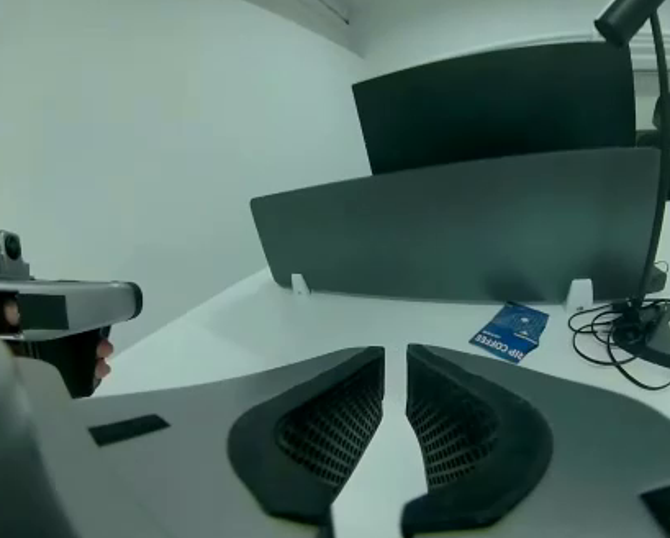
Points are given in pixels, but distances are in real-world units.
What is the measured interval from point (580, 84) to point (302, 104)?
7.035 ft

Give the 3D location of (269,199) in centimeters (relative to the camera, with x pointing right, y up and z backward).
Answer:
(-15.3, 15.4, -55.8)

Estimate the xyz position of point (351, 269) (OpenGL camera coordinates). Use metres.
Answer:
(0.033, -0.002, -0.514)

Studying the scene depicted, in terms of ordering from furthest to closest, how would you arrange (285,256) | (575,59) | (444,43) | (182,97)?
(444,43) → (182,97) → (285,256) → (575,59)

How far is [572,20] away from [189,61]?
358.0 centimetres

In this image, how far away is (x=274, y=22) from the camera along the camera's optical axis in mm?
1549

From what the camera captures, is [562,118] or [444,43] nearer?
[562,118]

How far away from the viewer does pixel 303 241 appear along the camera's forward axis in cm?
55.4

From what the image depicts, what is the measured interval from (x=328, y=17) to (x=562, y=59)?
132.20 inches

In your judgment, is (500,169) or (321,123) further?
(321,123)

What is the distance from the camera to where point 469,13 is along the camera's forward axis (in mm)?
1605

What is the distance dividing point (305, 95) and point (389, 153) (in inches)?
77.01

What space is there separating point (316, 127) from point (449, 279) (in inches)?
84.84

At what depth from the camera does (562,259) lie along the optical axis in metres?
0.272

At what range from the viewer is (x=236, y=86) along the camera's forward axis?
4.649 ft

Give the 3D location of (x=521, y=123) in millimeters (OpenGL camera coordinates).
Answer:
(347, 270, -329)

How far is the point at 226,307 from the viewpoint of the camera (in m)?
0.670

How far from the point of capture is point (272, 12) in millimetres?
1544

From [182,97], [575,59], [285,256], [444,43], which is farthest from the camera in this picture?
[444,43]

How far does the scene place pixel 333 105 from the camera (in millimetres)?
2230

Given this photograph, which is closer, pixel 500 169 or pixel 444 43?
pixel 500 169

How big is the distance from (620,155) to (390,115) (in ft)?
1.422

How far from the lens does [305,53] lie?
188.1cm
